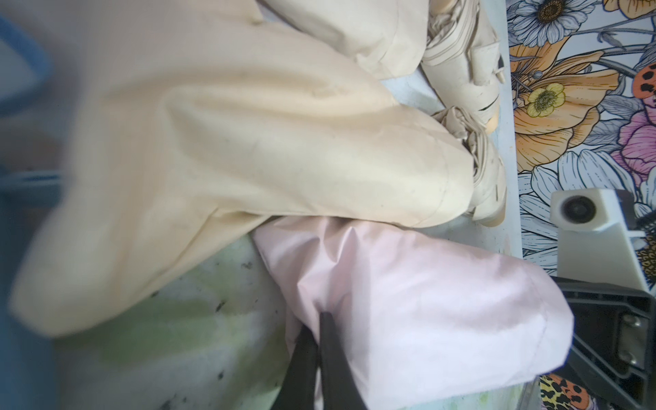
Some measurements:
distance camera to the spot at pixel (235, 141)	6.2 cm.
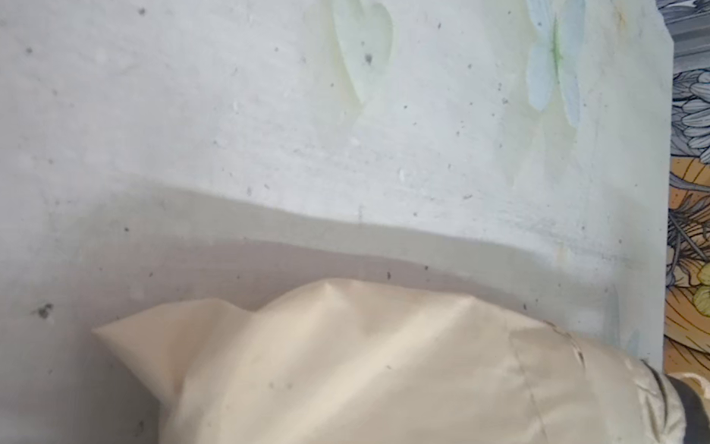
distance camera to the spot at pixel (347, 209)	16.8 cm.
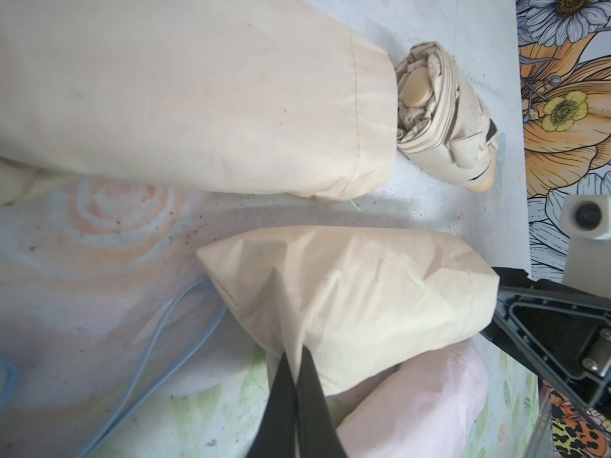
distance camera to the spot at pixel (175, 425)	9.8 cm.
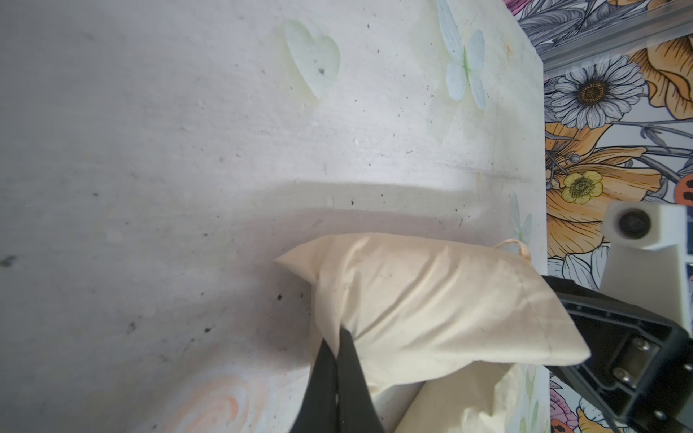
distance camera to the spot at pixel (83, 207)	7.2 cm.
